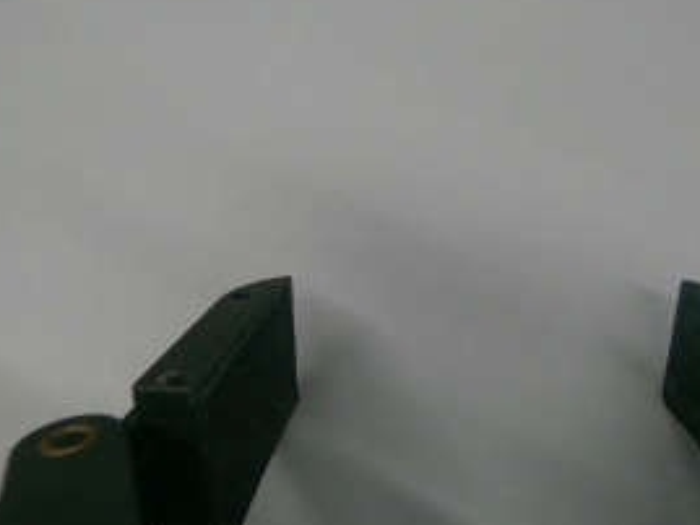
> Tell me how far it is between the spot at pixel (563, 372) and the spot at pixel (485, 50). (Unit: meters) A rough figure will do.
0.09 m
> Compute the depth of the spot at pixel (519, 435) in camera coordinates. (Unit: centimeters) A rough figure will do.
10 cm
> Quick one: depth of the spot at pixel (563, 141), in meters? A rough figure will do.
0.13 m
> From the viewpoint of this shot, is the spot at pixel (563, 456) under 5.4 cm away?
nope
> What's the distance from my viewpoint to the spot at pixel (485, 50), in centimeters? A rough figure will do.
15 cm
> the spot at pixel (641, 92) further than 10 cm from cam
yep
